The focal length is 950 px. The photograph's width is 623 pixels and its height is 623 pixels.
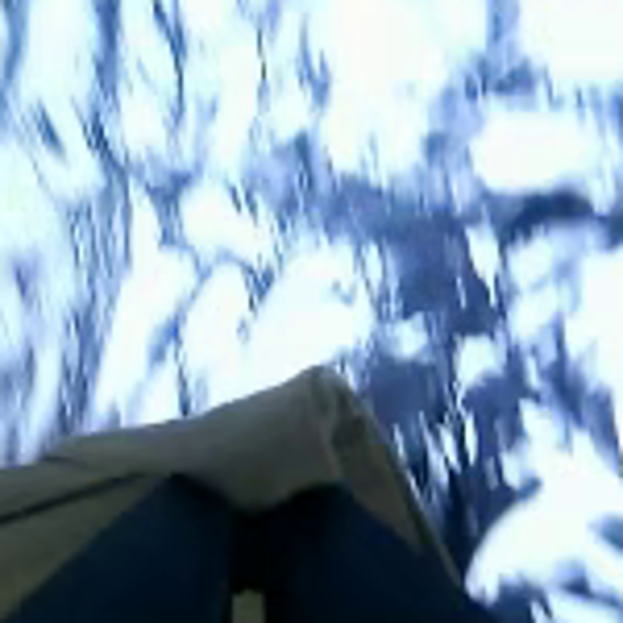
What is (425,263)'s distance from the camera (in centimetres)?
26.7

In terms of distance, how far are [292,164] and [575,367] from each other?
0.313ft

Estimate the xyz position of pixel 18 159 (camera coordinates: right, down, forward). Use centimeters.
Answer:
(-9.2, -4.8, 29.5)

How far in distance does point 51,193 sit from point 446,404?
13.6 centimetres

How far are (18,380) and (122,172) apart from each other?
7.5 cm

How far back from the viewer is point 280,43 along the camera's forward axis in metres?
0.274

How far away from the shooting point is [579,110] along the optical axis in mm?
257

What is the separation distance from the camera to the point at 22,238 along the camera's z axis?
0.296 metres

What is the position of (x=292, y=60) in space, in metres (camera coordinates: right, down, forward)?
(-0.005, -0.072, 0.273)

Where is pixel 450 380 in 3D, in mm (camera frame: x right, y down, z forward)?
(38, 19, 266)

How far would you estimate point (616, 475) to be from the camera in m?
0.257

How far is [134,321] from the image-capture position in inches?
11.34

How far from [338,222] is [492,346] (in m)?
0.055

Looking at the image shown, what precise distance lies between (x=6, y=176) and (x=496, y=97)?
0.494 ft

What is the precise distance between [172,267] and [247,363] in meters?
0.037

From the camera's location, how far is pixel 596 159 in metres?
0.256

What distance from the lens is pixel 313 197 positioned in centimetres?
27.4

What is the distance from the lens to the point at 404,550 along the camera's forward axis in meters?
0.116
